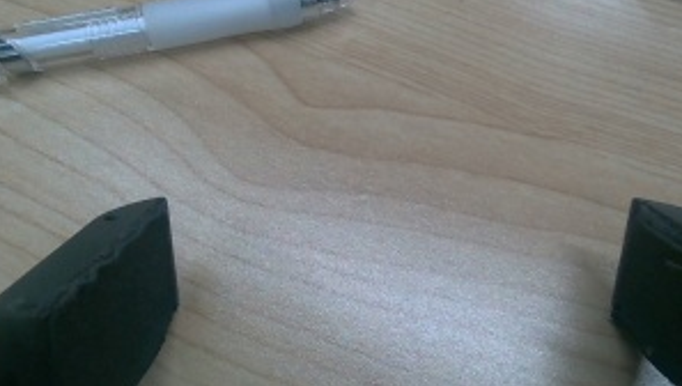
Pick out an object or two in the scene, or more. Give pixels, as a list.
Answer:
- clear pen (129, 26)

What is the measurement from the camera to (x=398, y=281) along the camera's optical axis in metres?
0.102

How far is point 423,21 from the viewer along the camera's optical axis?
0.135 m

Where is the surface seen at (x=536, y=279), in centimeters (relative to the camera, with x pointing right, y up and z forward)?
(4.0, -1.8, 10.2)

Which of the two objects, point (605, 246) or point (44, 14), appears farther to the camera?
point (44, 14)

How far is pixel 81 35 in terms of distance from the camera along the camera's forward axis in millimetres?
123

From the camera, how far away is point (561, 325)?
9.7cm

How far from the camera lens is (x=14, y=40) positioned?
0.122m

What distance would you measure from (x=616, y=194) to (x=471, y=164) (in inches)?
1.29

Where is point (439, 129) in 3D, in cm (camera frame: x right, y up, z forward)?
(2.4, 1.5, 11.8)

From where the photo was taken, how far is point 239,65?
129 mm

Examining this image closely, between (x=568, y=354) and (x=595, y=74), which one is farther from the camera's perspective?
(x=595, y=74)

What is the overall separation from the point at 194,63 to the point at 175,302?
63mm

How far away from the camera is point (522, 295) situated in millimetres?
100

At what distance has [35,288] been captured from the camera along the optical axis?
0.200 feet

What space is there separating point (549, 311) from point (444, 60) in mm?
67

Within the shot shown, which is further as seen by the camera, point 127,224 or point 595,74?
point 595,74

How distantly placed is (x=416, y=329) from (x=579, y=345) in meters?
0.032
